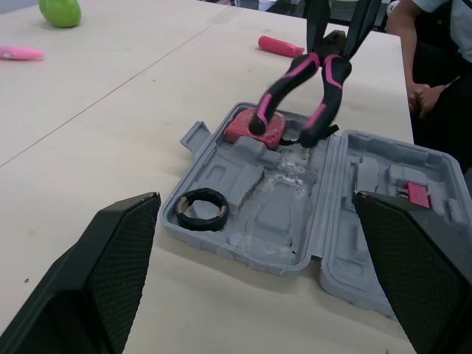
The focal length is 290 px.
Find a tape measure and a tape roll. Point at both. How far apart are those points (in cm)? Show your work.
Tape measure: at (272, 133), depth ~ 30.7 cm
Tape roll: at (200, 223), depth ~ 22.3 cm
Difference across the image ~ 10.4 cm
Depth difference = 30.7 - 22.3 = 8.4 cm
Total distance = sqrt(difference across the image**2 + depth difference**2) = sqrt(10.4**2 + 8.4**2) = 13.4 cm
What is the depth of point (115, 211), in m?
0.07
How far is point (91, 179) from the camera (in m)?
0.28
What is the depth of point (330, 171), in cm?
27.9
